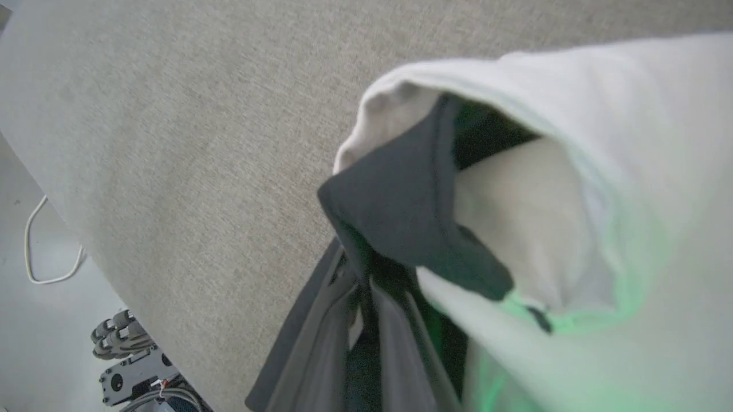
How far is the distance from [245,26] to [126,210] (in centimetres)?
13.3

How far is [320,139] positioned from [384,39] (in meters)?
0.053

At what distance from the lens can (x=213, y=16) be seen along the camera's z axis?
15.8 cm

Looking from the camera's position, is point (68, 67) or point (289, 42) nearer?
point (289, 42)

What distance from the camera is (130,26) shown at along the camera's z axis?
7.11 inches

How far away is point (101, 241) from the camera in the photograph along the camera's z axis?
0.594ft

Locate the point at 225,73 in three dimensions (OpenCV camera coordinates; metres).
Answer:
(-0.075, -0.072, 0.152)

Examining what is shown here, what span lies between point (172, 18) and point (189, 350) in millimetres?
197

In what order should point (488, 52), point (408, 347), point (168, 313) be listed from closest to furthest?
point (408, 347) < point (488, 52) < point (168, 313)

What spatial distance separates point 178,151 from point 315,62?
0.095 meters

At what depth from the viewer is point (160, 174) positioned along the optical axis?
164 mm

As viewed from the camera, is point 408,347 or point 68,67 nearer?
point 408,347

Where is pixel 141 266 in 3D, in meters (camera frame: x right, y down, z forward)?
(-0.134, 0.037, 0.167)

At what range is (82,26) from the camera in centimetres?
20.5

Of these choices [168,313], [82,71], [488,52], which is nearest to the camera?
[488,52]

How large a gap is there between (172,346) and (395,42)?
198 millimetres

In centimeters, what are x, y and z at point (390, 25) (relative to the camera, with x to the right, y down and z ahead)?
(1.2, -8.2, 12.5)

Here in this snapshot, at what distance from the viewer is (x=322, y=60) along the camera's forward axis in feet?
0.441

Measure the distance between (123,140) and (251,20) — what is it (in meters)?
0.111

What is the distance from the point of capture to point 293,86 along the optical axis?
139mm

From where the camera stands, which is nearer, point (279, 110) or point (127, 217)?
point (279, 110)

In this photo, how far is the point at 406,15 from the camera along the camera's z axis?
0.124 meters

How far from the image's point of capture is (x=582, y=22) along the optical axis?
10.5 centimetres
